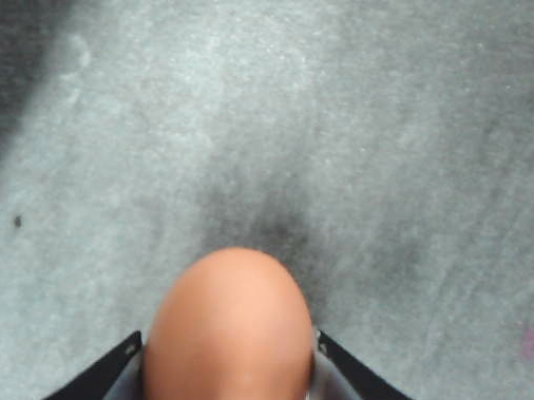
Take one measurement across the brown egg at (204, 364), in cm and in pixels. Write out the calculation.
Real span: about 3.9 cm
Endpoints: (144, 364), (310, 364)
Span in pixels = 310 - 144 = 166 px
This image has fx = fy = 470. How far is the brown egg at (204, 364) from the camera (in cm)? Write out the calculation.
Distance = focal length * real span / span in pixels = 470 * 3.9 / 166 = 11.0 cm
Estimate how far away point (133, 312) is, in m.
0.150
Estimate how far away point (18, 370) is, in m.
0.155
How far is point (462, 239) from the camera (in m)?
0.137
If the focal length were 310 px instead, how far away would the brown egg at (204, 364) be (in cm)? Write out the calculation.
Distance = focal length * real span / span in pixels = 310 * 3.9 / 166 = 7.3 cm
